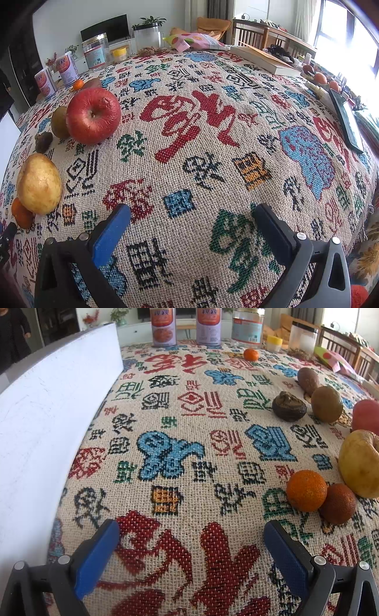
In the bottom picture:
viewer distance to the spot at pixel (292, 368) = 322 millimeters
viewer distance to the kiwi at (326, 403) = 169 millimeters
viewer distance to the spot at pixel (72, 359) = 130 millimeters
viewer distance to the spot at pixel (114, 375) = 252 millimeters
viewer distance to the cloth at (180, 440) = 164 millimeters
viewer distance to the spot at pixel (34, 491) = 91 millimeters
